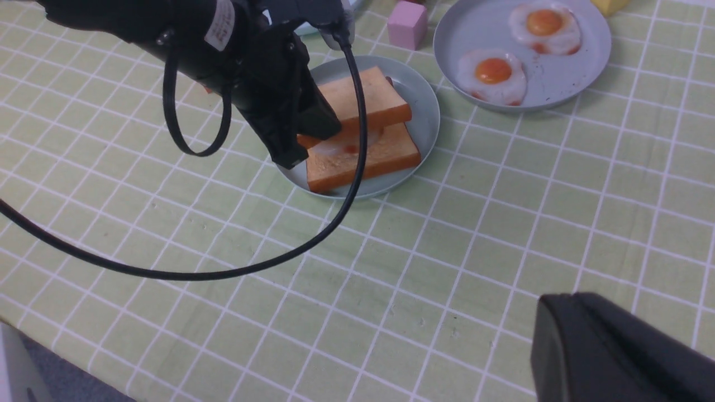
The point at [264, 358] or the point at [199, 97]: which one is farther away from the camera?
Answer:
the point at [199, 97]
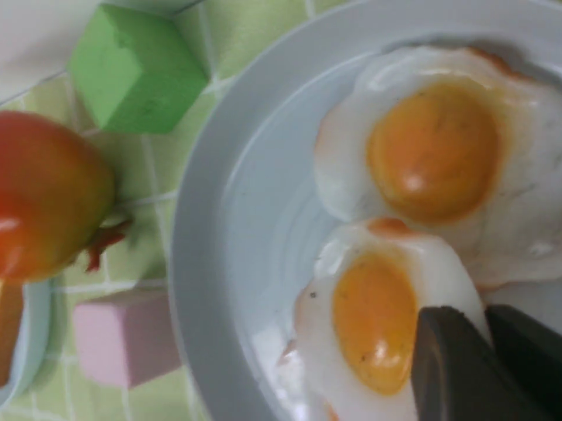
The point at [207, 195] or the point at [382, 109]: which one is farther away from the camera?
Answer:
the point at [207, 195]
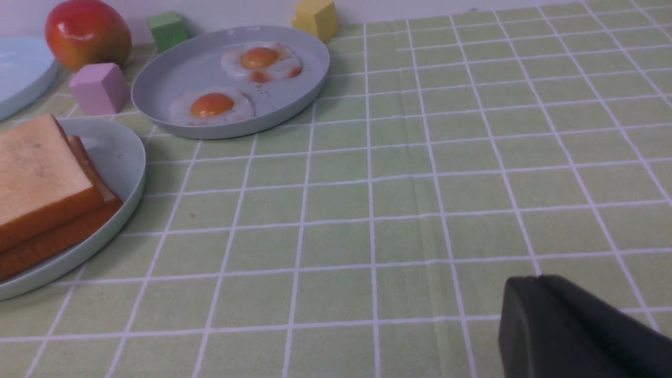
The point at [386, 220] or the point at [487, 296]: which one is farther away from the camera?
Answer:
the point at [386, 220]
